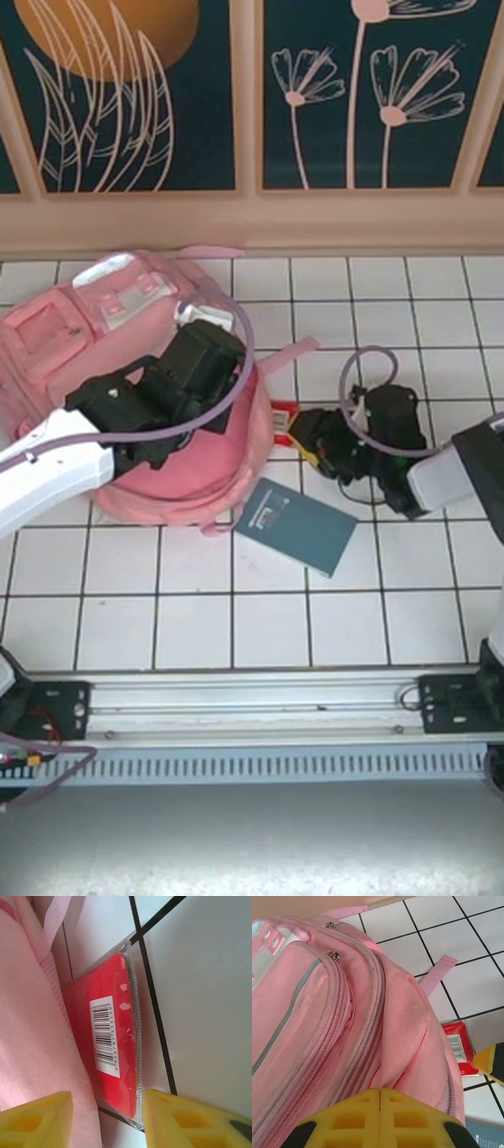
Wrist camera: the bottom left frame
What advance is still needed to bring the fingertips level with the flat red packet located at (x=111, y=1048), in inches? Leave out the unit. 0.9
